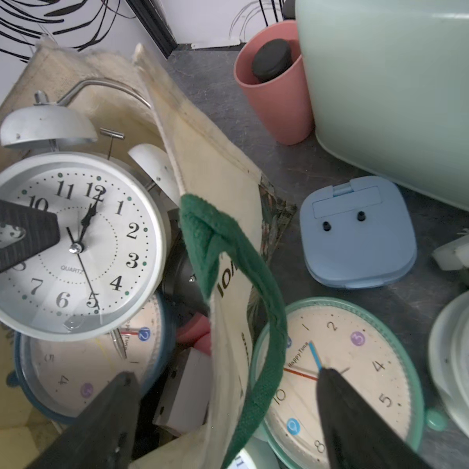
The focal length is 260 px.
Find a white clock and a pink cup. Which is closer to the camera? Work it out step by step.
White clock: pixel (77, 290), depth ≈ 16.1 cm
Pink cup: pixel (278, 98), depth ≈ 26.6 cm
Depths: 16.1 < 26.6
Closer to the camera: white clock
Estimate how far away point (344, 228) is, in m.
0.234
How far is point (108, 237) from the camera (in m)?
0.162
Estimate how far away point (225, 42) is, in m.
0.520
